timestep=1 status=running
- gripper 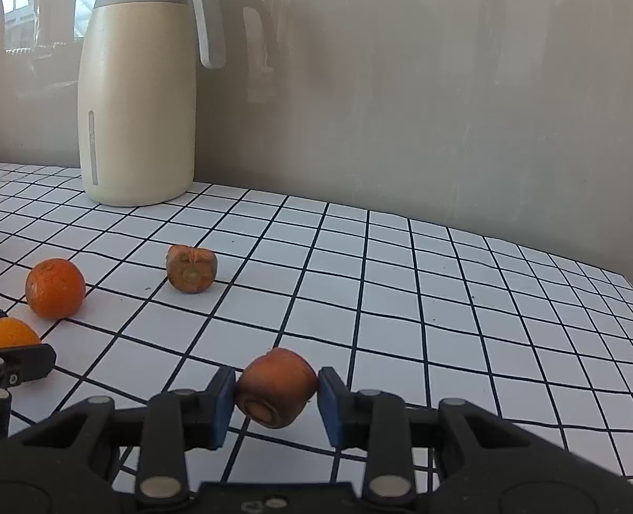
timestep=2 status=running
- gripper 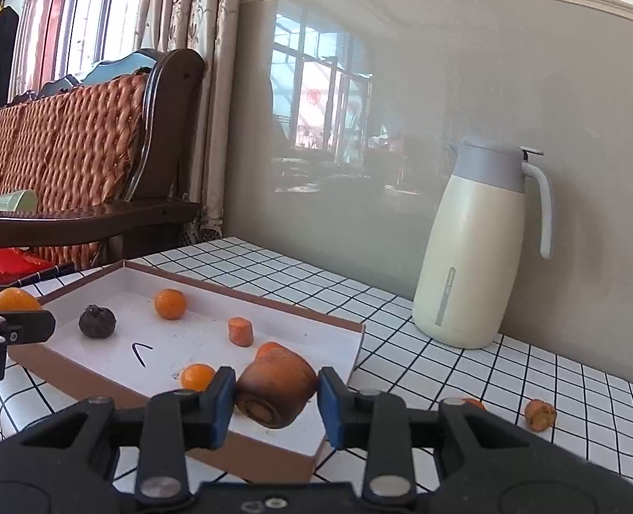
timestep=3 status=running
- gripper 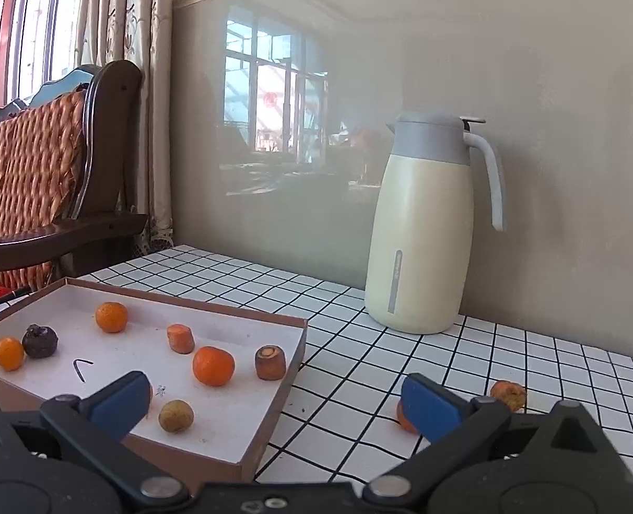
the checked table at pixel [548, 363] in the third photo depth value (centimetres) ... 41.9
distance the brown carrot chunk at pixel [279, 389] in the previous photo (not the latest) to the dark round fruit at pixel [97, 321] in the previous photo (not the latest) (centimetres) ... 32.9
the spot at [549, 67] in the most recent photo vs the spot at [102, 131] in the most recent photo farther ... spot at [102, 131] in the most recent photo
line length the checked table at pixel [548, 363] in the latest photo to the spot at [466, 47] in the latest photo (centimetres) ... 44.9
